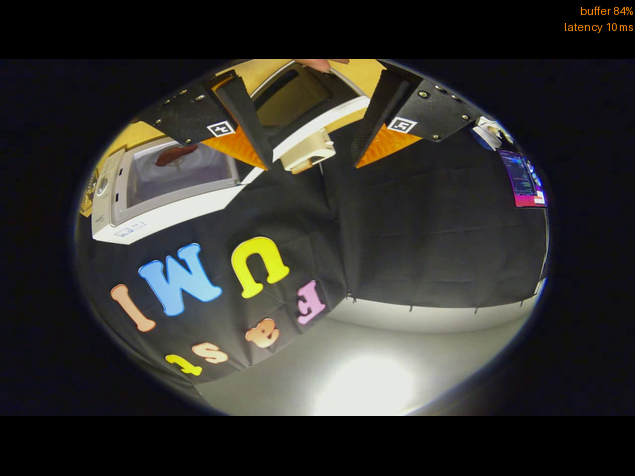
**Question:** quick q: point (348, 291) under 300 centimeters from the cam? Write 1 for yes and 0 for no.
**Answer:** 1

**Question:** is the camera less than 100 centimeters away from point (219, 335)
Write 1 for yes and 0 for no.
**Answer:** 1

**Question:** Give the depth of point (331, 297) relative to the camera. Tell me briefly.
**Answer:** 117.7 centimeters, roughly.

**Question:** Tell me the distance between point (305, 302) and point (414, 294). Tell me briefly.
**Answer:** It's about 81.9 centimeters.

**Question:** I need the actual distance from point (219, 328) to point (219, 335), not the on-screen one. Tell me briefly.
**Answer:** About 5.5 centimeters apart.

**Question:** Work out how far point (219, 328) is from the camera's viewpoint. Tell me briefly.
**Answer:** Maybe 58.9 centimeters.

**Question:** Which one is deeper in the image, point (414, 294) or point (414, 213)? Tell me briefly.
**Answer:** Point (414, 294) is deeper.

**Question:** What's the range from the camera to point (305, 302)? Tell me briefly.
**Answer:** I'd estimate 101.4 centimeters.

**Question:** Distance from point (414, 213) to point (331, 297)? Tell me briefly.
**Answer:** They're about 92.5 centimeters apart.

